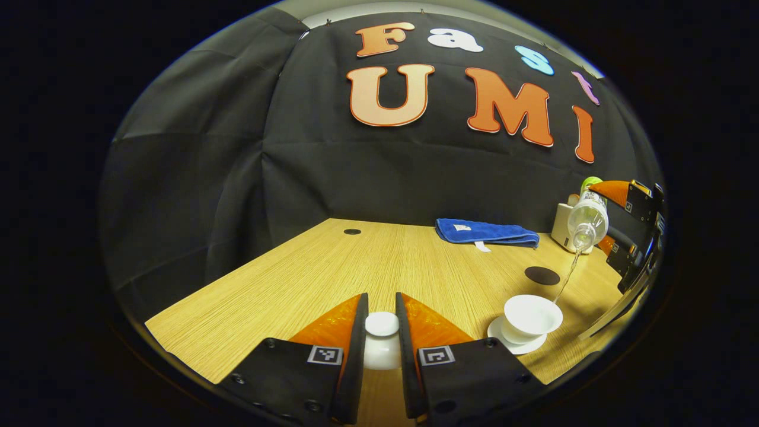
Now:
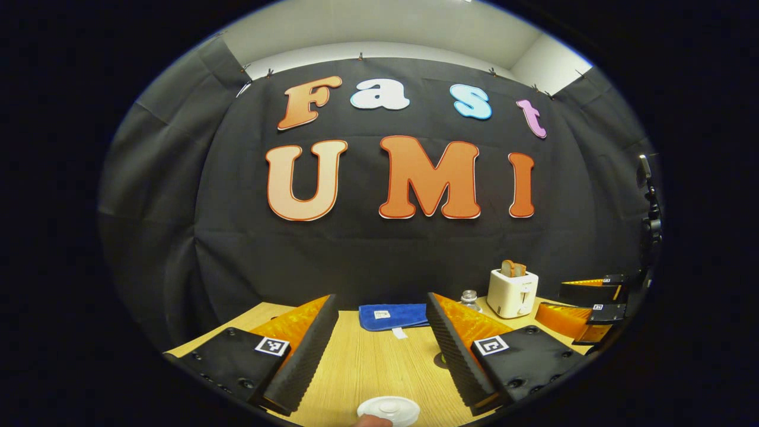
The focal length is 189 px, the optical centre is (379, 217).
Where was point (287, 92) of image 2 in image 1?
[358, 32]
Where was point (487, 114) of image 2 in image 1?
[550, 72]
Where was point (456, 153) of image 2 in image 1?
[531, 91]
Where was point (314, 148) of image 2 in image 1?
[401, 69]
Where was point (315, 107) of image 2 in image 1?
[393, 41]
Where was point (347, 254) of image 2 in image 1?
[434, 163]
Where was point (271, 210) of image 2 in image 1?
[354, 119]
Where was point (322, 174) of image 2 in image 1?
[411, 88]
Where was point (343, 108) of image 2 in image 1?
[422, 44]
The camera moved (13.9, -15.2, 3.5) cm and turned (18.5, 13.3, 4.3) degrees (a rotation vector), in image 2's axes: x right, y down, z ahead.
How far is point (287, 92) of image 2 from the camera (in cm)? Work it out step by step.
Match in image 1: (358, 32)
Lens distortion: too large to triangulate
Estimated depth ≈ 60.6 cm
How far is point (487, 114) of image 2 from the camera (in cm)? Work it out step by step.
Match in image 1: (550, 72)
Lens distortion: too large to triangulate
Estimated depth ≈ 63.0 cm
